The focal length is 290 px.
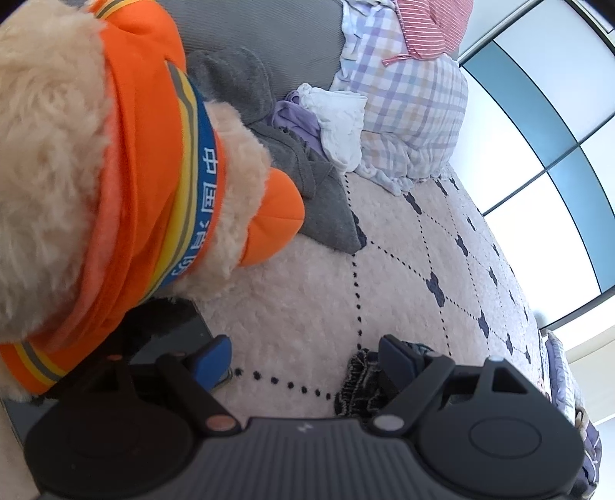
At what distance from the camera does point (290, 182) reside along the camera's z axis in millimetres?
201

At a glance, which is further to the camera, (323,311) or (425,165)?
(425,165)

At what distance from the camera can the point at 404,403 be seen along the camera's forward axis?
0.065 metres

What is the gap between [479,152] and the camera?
1.351 meters

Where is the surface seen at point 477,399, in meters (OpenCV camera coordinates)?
(0.046, 0.035, 0.061)

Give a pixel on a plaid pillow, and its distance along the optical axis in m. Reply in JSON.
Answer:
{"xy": [411, 107], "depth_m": 0.467}

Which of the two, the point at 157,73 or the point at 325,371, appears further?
the point at 325,371

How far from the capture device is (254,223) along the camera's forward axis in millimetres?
176

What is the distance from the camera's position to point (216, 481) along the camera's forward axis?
0.041 meters

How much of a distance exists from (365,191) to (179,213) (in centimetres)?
40.5

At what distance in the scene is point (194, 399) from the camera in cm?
6.7

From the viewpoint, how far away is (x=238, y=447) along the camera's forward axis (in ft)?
0.168

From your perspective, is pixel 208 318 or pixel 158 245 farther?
pixel 208 318

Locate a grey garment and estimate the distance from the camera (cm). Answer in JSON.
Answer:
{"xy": [318, 200], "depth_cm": 30.4}

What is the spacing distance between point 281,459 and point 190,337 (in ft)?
0.513

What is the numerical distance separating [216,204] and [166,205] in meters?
0.046

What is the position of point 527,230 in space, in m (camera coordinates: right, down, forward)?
(1.319, -0.236, 1.303)

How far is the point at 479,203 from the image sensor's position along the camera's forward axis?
4.762ft

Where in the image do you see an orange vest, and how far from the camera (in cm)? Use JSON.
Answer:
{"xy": [115, 173], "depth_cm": 6.2}

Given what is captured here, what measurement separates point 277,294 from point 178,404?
0.604 ft
